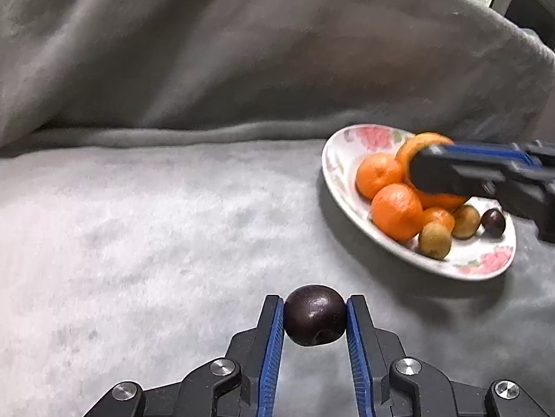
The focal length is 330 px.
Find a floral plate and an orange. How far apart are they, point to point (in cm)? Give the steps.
Floral plate: at (479, 257), depth ~ 22.9 cm
Orange: at (396, 209), depth ~ 21.5 cm
Gap across the image ~ 8.0 cm
Depth gap = 22.9 - 21.5 = 1.4 cm
Distance = sqrt(gap across the image**2 + depth gap**2) = sqrt(8.0**2 + 1.4**2) = 8.1 cm
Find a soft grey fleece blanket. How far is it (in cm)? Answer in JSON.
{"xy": [187, 29], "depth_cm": 20.2}
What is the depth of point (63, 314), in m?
0.130
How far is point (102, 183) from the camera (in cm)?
19.8
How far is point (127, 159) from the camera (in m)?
0.222
